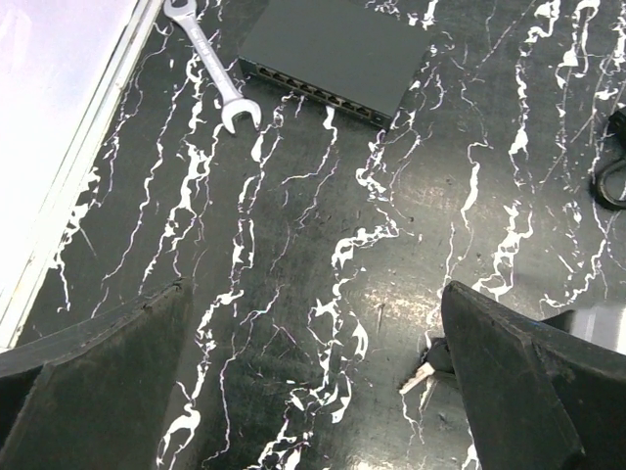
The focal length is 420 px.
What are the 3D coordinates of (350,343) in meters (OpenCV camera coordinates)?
(0.031, 0.087, 0.341)

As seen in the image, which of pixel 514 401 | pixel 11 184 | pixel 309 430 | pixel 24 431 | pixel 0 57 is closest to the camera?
pixel 24 431

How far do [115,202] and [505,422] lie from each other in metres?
0.374

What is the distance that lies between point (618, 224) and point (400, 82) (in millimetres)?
227

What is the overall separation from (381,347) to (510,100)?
262 mm

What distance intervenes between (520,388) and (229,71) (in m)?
0.404

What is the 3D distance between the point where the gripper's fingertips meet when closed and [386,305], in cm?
21.2

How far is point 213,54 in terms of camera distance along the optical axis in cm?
42.1

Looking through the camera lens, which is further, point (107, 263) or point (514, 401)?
point (107, 263)

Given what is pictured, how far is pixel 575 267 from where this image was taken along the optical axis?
0.349 metres

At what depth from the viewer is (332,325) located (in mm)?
346

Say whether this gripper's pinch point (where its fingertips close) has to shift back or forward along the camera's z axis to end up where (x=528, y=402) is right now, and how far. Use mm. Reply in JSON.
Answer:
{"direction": "back", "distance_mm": 63}

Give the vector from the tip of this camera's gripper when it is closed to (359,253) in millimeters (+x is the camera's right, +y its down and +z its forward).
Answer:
(39, -4, 213)

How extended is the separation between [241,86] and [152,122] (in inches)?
3.63

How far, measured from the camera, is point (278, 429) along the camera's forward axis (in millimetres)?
326

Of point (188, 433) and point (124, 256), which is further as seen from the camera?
point (124, 256)

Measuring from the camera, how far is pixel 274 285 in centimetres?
35.8

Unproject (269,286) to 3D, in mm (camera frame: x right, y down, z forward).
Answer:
(-36, 43, 358)

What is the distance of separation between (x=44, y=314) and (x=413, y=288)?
1.027ft

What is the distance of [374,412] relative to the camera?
1.068 ft

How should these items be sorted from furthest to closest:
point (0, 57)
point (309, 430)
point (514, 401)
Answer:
point (0, 57) > point (309, 430) > point (514, 401)

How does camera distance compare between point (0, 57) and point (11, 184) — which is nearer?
point (0, 57)

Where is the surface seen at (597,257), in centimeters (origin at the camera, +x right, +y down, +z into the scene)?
(24.2, 1.9, 35.1)

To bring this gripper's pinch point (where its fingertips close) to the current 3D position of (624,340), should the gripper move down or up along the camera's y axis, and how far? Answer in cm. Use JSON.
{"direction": "down", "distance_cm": 2.0}

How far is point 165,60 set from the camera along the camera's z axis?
428 mm

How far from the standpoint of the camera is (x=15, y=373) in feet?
0.222

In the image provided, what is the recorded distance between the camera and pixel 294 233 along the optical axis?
0.370 meters
